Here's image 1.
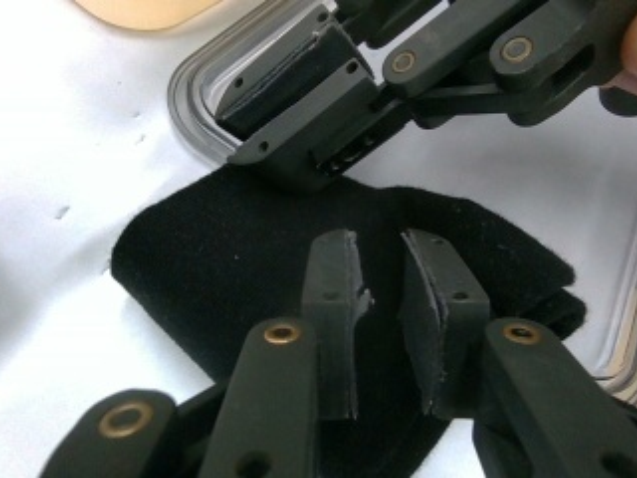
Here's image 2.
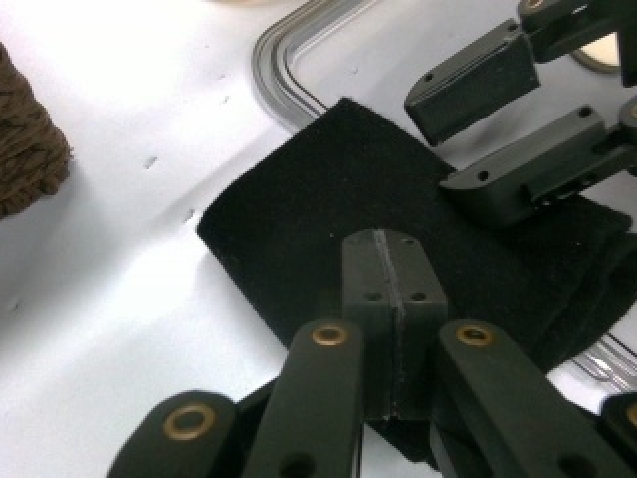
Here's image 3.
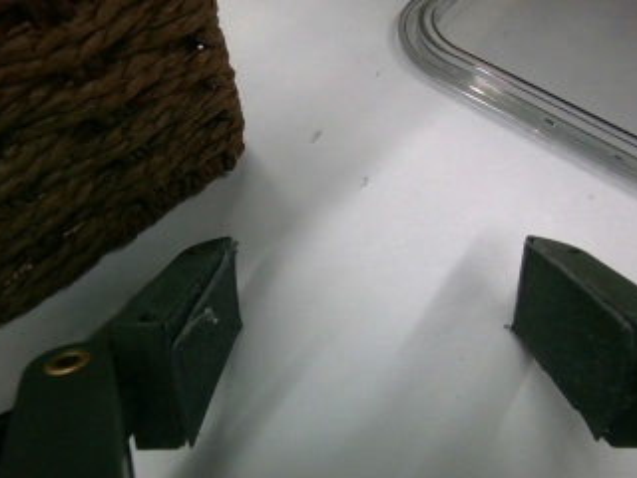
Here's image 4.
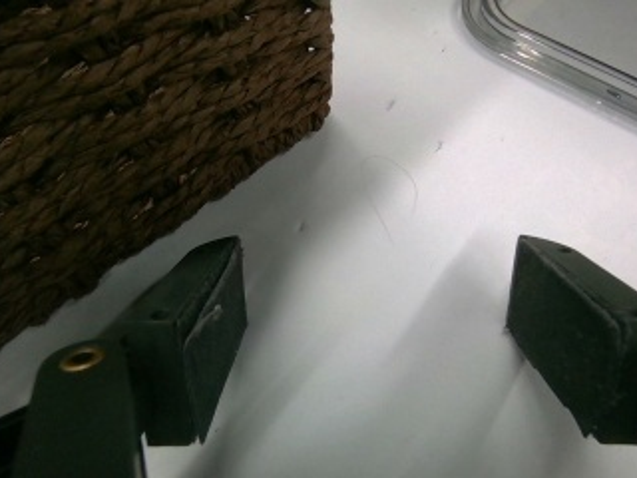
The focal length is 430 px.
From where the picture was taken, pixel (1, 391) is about 9.8 cm away.
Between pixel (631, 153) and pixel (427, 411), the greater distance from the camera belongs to pixel (631, 153).
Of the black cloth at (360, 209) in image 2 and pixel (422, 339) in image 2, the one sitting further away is the black cloth at (360, 209) in image 2.
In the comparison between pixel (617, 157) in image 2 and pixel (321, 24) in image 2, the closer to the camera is pixel (617, 157) in image 2.
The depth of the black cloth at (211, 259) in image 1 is 10.0 cm.
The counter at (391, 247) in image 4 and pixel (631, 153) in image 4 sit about 8.2 cm from each other.
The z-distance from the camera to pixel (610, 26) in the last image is 15.6 cm.
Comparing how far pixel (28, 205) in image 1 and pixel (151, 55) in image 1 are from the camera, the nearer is pixel (28, 205) in image 1.
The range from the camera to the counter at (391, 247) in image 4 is 11.3 cm.
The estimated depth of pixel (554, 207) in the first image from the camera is 17.6 cm.
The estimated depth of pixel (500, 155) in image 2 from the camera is 10.8 cm.
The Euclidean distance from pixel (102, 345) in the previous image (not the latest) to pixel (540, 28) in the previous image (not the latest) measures 17.3 cm.
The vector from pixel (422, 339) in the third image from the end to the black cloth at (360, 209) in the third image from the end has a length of 4.4 cm.
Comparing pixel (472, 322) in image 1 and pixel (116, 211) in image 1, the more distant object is pixel (116, 211) in image 1.
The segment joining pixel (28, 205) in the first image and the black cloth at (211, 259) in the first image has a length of 7.2 cm.
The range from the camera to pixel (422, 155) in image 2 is 12.2 cm.
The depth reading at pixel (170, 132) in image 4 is 9.6 cm.
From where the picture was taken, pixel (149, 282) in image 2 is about 12.4 cm away.
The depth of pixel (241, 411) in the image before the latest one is 9.4 cm.
